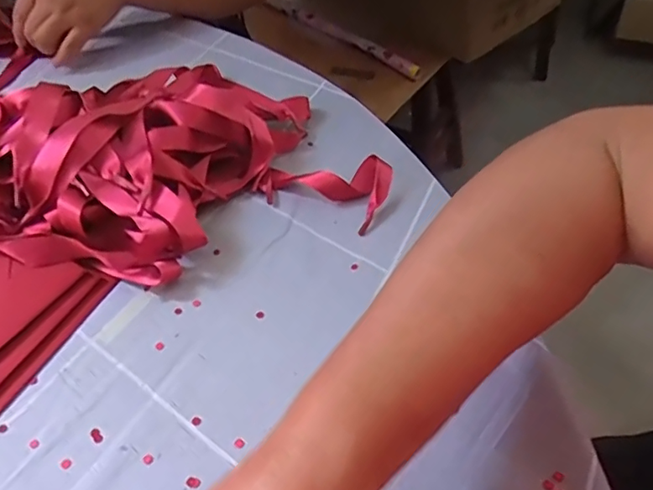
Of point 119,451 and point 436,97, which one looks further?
point 436,97

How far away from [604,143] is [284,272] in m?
0.23

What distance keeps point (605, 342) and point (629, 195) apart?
1208mm

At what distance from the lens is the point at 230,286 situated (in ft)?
1.27

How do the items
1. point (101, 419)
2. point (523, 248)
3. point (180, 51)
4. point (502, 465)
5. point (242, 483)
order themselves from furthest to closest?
1. point (180, 51)
2. point (101, 419)
3. point (502, 465)
4. point (523, 248)
5. point (242, 483)

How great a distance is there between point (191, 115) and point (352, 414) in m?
0.32

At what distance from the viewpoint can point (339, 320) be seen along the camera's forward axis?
14.45 inches

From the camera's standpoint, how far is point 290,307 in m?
0.38

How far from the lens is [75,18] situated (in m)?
0.58

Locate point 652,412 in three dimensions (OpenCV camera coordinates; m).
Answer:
(0.786, 0.403, 1.305)

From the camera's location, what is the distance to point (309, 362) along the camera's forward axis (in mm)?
347

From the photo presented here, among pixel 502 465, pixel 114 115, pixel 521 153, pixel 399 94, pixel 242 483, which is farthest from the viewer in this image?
pixel 399 94

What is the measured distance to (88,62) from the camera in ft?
2.10

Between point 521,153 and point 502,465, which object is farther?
point 502,465

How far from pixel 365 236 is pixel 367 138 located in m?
0.14

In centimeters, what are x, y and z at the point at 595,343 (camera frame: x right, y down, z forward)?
(64.7, 23.7, 130.2)

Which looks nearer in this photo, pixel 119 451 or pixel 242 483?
pixel 242 483

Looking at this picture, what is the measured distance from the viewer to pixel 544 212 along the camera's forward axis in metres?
0.24

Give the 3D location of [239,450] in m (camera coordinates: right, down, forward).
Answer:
(-0.049, 0.117, 0.308)

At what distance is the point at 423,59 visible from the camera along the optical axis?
158.2 cm

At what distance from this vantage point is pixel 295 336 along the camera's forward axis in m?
0.36

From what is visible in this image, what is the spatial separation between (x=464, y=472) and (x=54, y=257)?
0.31 metres

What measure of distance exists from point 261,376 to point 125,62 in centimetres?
46.7
